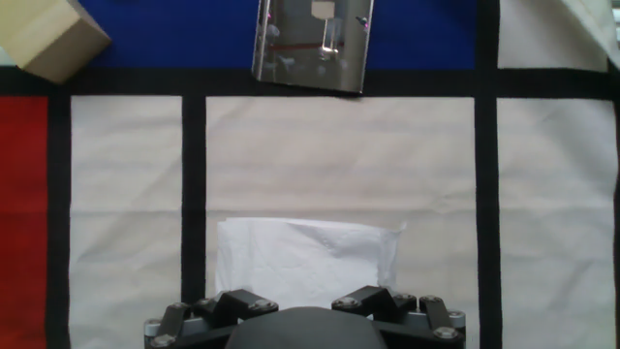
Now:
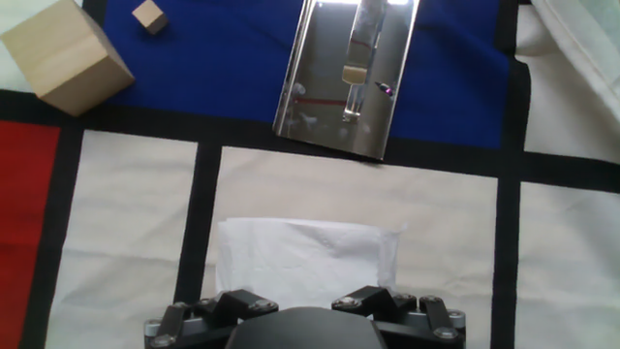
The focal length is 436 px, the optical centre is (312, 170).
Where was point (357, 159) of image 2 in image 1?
[337, 95]
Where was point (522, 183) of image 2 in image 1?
[498, 100]
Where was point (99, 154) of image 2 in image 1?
[89, 118]
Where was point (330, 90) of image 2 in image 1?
[305, 29]
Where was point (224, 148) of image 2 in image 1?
[208, 99]
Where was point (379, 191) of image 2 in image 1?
[362, 124]
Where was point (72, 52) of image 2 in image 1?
[45, 20]
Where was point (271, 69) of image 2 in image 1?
[244, 14]
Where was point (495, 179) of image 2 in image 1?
[471, 99]
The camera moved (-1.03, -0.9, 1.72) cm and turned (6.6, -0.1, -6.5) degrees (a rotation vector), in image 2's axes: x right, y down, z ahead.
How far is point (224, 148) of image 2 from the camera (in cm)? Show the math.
Same point in image 1: (208, 99)
Lens distortion: small
Without the rotation = (208, 99) rotated by (-6.6, 0.1, 6.5) degrees = (216, 139)
Disparity in y = 139 - 148 = -9 px, too small to triangulate
Depth ≈ 38.0 cm
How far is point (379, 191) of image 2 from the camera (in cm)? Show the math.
Same point in image 1: (362, 124)
Lens distortion: small
Without the rotation = (362, 124) rotated by (-6.6, 0.1, 6.5) degrees = (365, 180)
Disparity in x = 365 - 379 = -14 px
Pixels from centre = 365 - 312 = 53 px
Depth = (focal length * move right - pixels from centre * move ahead) / disparity = (436 * (-1.03) - 53 * 1.72) / (-14) = (-449.08 - 91.16) / (-14) = -540.24 / (-14) = 38.6 cm
